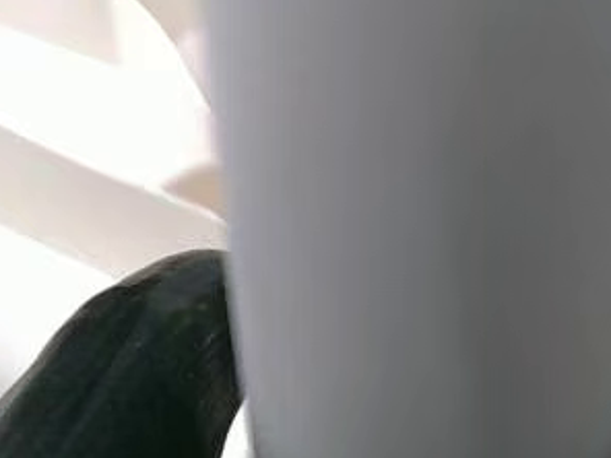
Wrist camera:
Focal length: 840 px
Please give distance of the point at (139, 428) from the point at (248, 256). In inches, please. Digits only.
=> 0.6
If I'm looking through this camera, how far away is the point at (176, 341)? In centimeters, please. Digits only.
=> 7.5
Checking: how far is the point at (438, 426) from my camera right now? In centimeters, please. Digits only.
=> 7.0
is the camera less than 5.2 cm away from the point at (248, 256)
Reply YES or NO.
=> NO
